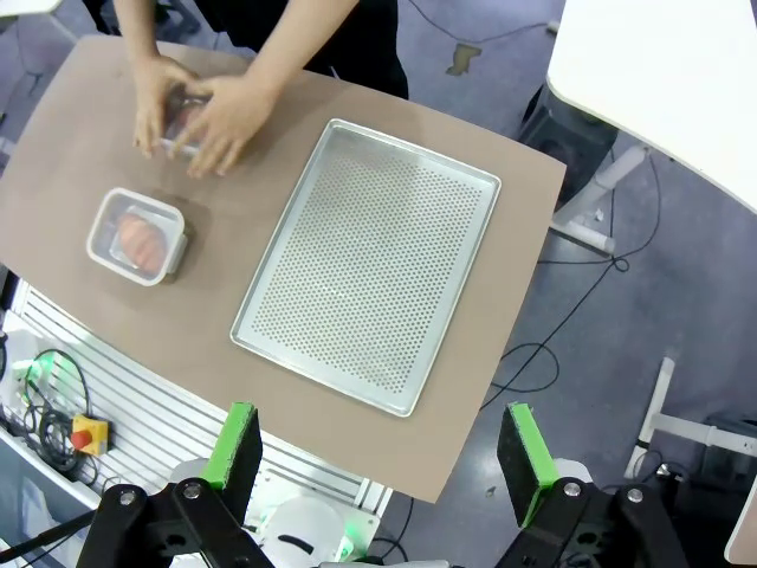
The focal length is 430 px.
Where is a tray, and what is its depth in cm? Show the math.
Position in the image: (368, 266)
Edge pixels: (317, 381), (416, 146)
Size in the image = sqrt((416 - 317)**2 + (381 - 146)**2) = 255 px
Physical size ~ 40.9 cm
Depth = focal length * physical size / size in the image = 430 * 40.9 / 255 = 69.0 cm
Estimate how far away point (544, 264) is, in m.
1.550
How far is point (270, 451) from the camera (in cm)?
76.4
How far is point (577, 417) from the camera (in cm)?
146.0
